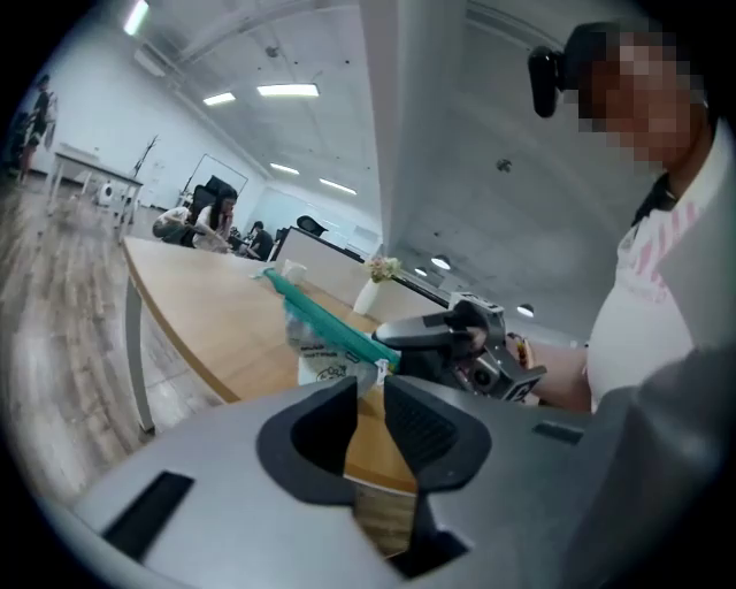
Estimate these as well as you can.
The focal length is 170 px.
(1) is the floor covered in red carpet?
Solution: no, the floor looks like wood planks.
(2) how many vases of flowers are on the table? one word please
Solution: one
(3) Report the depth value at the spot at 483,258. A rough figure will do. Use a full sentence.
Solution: The distance between the lens and the spot at 483,258 is 5.0 meters.
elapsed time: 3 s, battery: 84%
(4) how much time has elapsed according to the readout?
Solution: the elapsed time is 3 s.
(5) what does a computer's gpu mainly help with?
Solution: rendering graphics and parallel computing
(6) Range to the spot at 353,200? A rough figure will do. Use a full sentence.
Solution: The image puts the spot at 353,200 at a depth of 5.4 meters.
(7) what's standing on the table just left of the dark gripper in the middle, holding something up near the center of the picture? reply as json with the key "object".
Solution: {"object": "white vase with flowers"}
